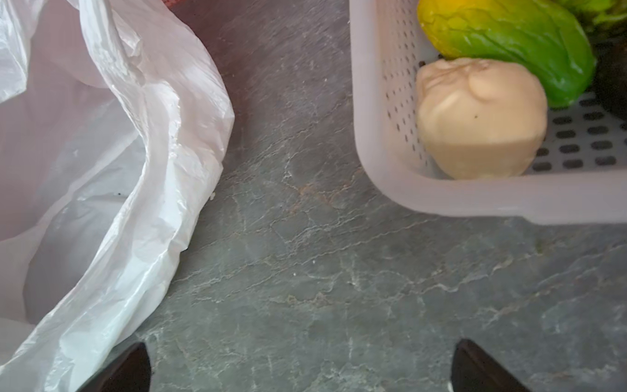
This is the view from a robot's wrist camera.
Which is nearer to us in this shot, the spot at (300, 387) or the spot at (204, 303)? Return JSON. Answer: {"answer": "spot at (300, 387)"}
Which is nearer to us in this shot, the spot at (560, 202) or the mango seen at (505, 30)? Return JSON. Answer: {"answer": "spot at (560, 202)"}
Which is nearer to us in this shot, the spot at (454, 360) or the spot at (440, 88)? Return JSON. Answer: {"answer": "spot at (454, 360)"}
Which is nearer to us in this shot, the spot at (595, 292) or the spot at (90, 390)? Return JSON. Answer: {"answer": "spot at (90, 390)"}
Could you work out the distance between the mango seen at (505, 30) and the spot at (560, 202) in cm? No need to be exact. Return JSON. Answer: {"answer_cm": 13}
